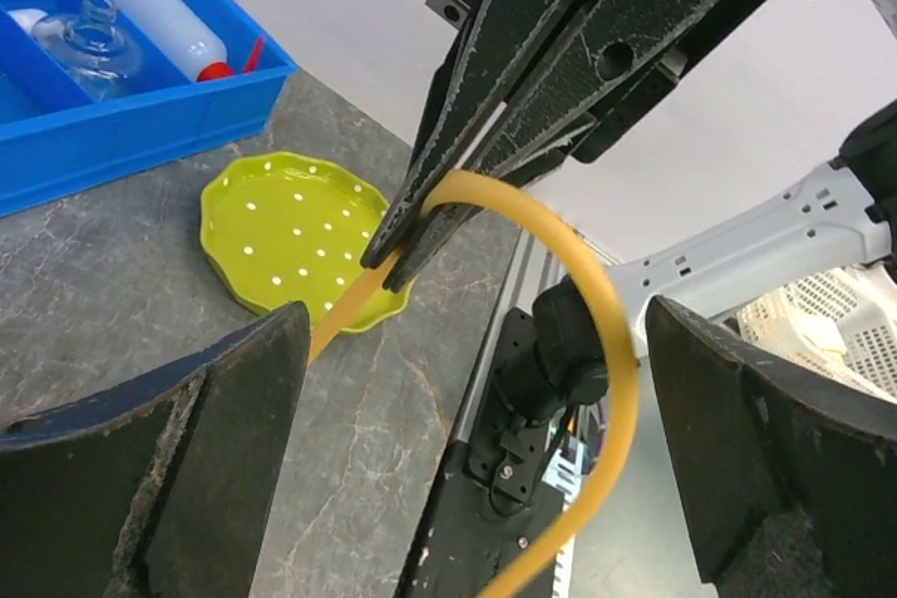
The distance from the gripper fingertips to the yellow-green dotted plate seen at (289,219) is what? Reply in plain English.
Measured from the fingertips, the yellow-green dotted plate is 413 millimeters away.

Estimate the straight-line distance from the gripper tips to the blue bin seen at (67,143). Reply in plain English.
The distance separating the blue bin from the fingertips is 375 millimeters.

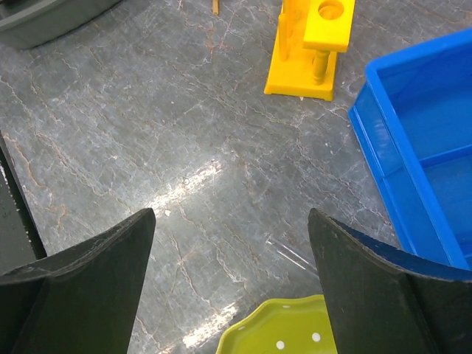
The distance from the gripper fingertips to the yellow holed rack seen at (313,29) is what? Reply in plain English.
Measured from the fingertips, the yellow holed rack is 194 millimeters away.

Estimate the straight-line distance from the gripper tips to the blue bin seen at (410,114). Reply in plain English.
The distance separating the blue bin from the fingertips is 267 millimeters.

